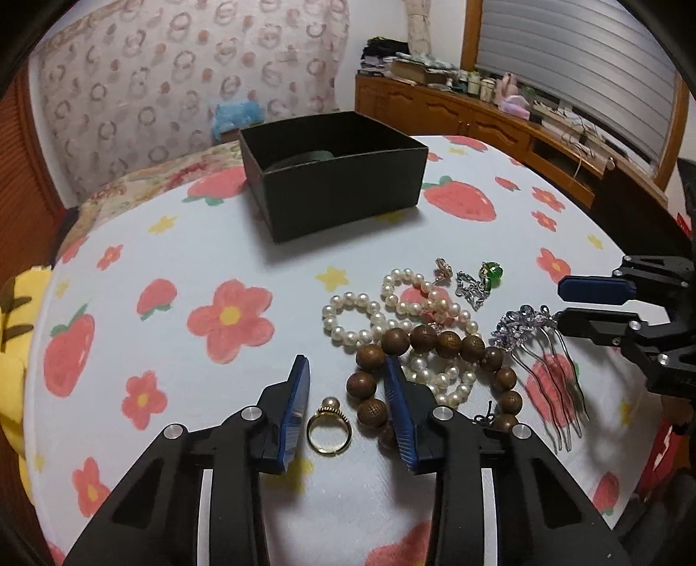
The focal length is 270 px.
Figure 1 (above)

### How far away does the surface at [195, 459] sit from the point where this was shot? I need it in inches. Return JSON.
{"result_in": 2.4}

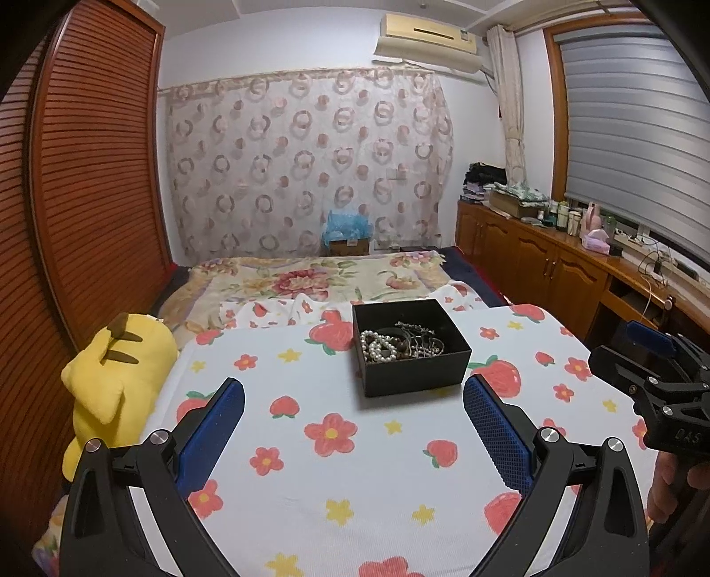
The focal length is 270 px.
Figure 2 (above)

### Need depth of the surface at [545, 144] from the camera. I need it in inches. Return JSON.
{"result_in": 56.2}

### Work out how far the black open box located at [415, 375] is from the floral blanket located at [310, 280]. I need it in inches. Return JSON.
{"result_in": 40.1}

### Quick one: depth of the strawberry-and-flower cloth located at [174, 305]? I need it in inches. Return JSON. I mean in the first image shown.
{"result_in": 5.9}

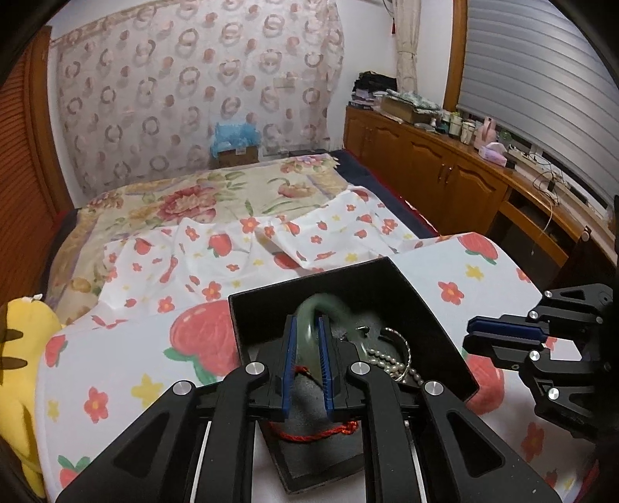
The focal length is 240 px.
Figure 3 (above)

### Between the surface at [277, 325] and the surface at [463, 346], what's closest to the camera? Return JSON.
{"result": "surface at [463, 346]"}

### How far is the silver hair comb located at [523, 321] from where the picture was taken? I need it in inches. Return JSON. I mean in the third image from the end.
{"result_in": 5.2}

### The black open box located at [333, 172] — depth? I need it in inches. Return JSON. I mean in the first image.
{"result_in": 6.3}

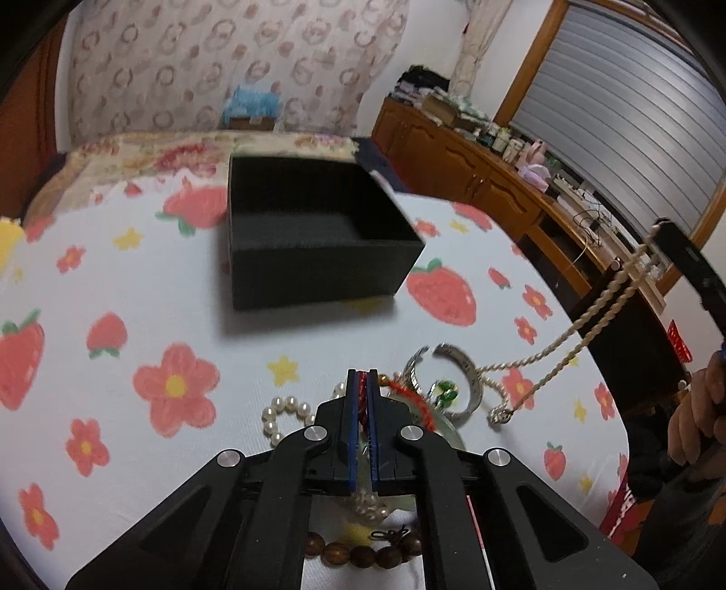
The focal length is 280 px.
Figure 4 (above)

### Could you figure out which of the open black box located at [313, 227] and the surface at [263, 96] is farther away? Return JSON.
{"result": "surface at [263, 96]"}

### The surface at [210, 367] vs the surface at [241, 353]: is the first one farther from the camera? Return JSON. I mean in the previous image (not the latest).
{"result": true}

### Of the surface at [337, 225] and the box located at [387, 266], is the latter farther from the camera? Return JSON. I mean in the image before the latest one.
{"result": false}

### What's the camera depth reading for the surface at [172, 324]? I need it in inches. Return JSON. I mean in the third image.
{"result_in": 7.5}

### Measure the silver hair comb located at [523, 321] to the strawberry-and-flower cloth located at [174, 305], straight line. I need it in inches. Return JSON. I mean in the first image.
{"result_in": 8.6}

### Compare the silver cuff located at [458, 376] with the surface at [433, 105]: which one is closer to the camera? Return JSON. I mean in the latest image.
{"result": "silver cuff located at [458, 376]"}

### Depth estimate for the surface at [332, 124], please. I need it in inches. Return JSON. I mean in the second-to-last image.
{"result_in": 73.3}

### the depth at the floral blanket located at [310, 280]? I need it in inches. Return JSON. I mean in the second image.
{"result_in": 49.8}

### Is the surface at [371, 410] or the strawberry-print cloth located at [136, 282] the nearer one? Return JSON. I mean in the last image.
{"result": "surface at [371, 410]"}

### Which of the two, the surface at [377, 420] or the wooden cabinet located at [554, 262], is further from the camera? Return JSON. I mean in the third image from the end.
{"result": "wooden cabinet located at [554, 262]"}

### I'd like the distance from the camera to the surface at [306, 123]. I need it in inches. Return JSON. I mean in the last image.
{"result_in": 65.8}

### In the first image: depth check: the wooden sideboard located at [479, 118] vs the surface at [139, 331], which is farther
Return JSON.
{"result": "wooden sideboard located at [479, 118]"}

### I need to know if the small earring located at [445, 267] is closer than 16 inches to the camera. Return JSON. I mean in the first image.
{"result": true}

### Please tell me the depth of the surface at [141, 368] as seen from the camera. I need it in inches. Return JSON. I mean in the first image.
{"result_in": 4.8}

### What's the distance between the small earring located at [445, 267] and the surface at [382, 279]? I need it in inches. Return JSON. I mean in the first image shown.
{"result_in": 1.7}

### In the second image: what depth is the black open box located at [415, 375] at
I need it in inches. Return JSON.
{"result_in": 11.8}

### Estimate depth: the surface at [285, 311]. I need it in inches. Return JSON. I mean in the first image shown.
{"result_in": 5.9}

